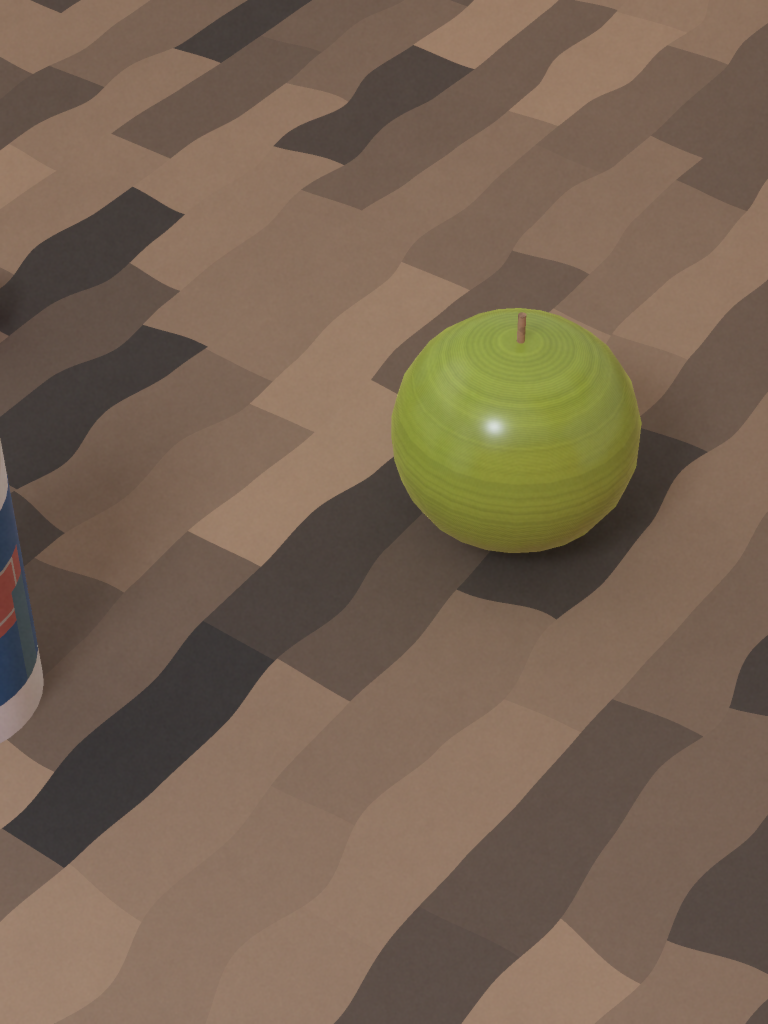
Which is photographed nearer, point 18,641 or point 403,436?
point 18,641

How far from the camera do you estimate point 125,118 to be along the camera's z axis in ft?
2.737

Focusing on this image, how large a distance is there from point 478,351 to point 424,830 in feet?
0.484

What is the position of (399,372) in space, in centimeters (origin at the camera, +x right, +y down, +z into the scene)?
(0.6, -5.0, 71.2)

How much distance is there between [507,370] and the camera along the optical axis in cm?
59.9

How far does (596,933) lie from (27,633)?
18.5cm

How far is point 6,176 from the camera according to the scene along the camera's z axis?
2.635ft

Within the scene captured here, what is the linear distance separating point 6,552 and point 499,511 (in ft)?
0.494

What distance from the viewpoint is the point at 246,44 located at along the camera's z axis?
0.878m

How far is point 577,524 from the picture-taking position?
61.3cm

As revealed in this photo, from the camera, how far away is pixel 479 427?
0.596 metres

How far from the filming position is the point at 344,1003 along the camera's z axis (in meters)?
0.522

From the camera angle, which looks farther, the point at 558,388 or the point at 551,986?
the point at 558,388

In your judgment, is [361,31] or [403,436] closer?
[403,436]

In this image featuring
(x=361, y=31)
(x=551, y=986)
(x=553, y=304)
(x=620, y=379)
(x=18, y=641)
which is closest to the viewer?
(x=551, y=986)

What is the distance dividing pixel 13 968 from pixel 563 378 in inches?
9.24

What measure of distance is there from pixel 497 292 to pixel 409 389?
14.0 centimetres

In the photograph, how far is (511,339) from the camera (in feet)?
1.994

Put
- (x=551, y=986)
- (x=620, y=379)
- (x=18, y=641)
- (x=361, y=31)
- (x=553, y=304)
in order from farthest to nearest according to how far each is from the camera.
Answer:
1. (x=361, y=31)
2. (x=553, y=304)
3. (x=620, y=379)
4. (x=18, y=641)
5. (x=551, y=986)

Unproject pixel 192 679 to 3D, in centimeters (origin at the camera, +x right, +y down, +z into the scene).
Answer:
(-5.9, 5.1, 60.5)

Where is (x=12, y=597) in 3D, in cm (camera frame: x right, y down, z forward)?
(-10.5, 2.4, 56.1)

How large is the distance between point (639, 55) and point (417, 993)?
0.489m

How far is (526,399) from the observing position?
595 mm
